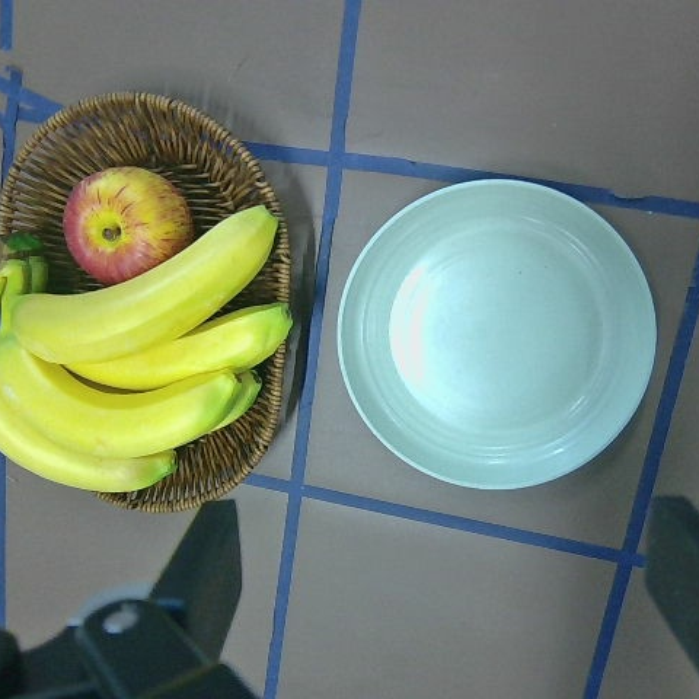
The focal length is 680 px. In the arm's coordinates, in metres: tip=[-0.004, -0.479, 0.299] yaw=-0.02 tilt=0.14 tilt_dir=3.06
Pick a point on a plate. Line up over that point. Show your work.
Plate: at (495, 328)
Going straight down, the gripper lands at: (484, 318)
Error right in the picture: about 0.007 m
Error up in the picture: about -0.006 m
Picture right, in the arm's axes = (cos(yaw), sin(yaw)) = (cos(-0.02), sin(-0.02)) = (1.000, -0.020)
Picture up, in the arm's axes = (-sin(yaw), cos(yaw)) = (0.020, 1.000)
Move = error right * picture right + error up * picture up = 0.007 * (1.000, -0.020) + (-0.006) * (0.020, 1.000) = (0.007, -0.006) m
New position = tip + move = (-0.004, -0.479) + (0.007, -0.006) = (0.003, -0.485) m
Distance to move = sqrt(0.007^2 + (-0.006)^2) = 0.009 m
Lined up to begin with (within 0.02 m)? 0.009 < 0.02, so yes
